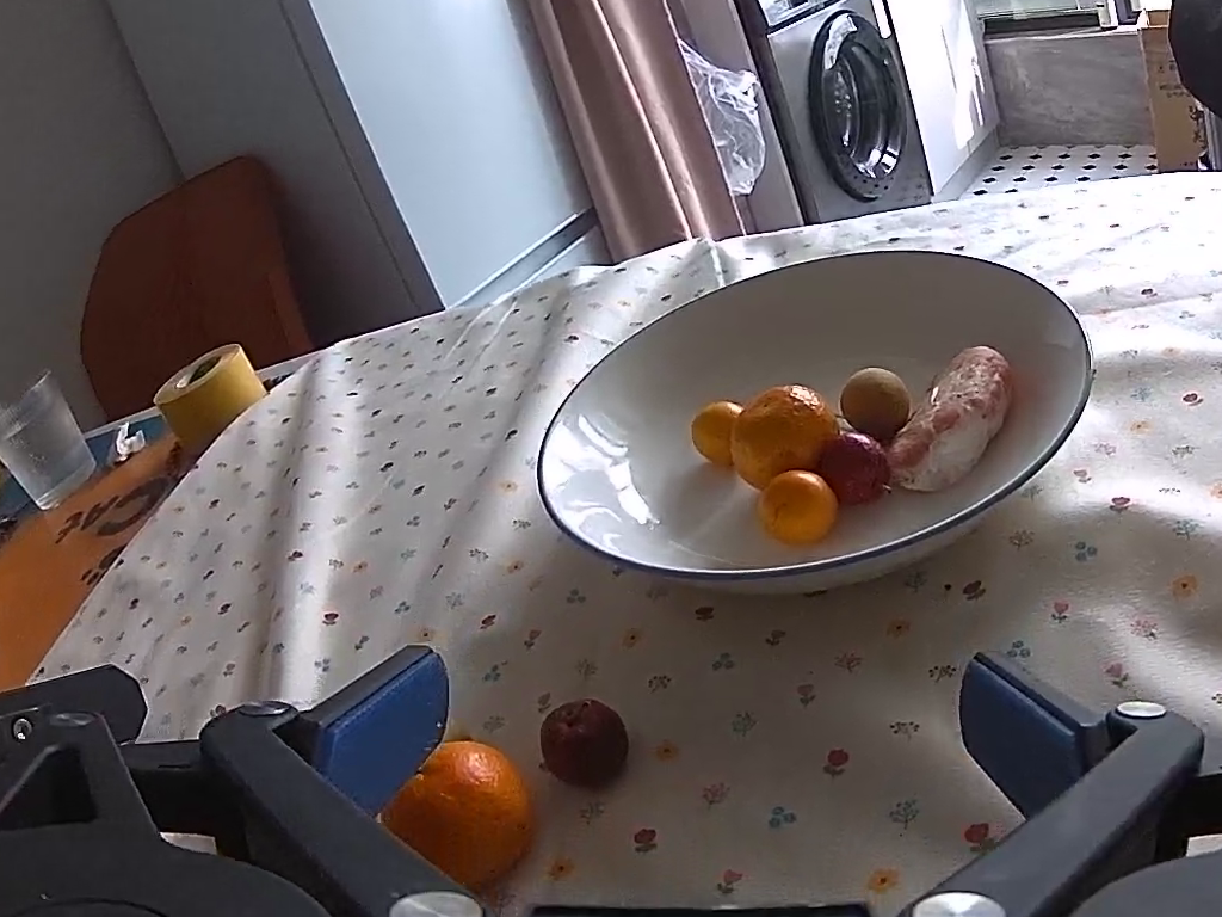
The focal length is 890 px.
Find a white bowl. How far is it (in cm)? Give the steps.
Pixel: (664, 536)
Endpoints: (541, 490), (1092, 359)
Size in pixels = sqrt((1092 - 541)^2 + (490 - 359)^2) = 566 px
Physical size: about 19.8 cm
Distance from the camera = focal length * physical size / size in pixels = 890 * 19.8 / 566 = 31.1 cm
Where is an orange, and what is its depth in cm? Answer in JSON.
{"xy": [461, 811], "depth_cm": 21.6}
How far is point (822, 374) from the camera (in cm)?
38.2
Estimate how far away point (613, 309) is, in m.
0.51
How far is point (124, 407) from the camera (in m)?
1.16
